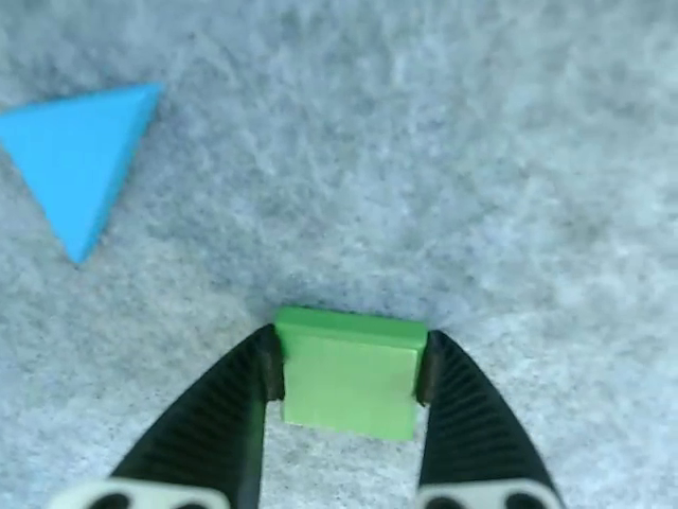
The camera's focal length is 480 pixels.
the point at (79, 140) → the point at (43, 436) length (mm): 121
greater camera distance (the point at (43, 436), the point at (606, 231)): point at (43, 436)
the point at (134, 112) to the point at (176, 276) dist (mm): 43
sensor-to-point at (463, 403) distance (mm): 94
the point at (79, 140) depth (from camera) (mm): 91
viewer distance to the point at (434, 241) (mm): 101
the point at (434, 241) distance from the point at (606, 231) (mm): 33
distance camera to the point at (176, 276) (mm): 117
